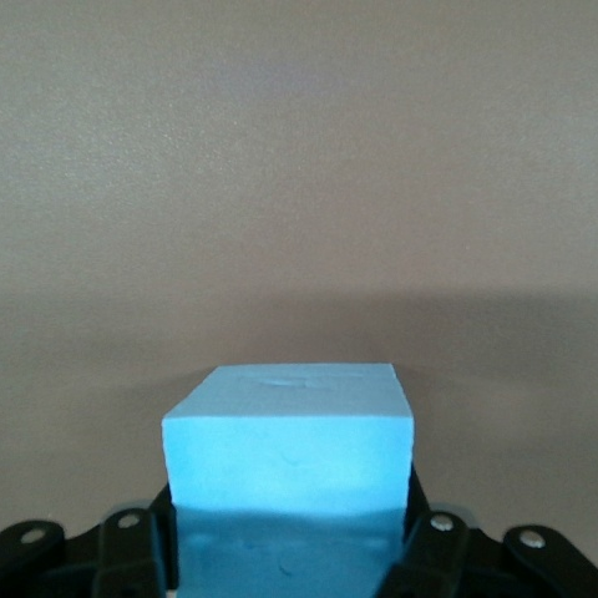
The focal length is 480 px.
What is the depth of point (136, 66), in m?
0.156
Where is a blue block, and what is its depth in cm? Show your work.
Location: (288, 457)
Opposite edges: (170, 480), (408, 480)
Span in pixels = 408 − 170 = 238 px
Physical span ≈ 5.8 cm
Depth = focal length × physical span ÷ span in pixels = 480 × 5.8 ÷ 238 = 11.7 cm
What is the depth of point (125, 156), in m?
0.159
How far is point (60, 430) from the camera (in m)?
0.171
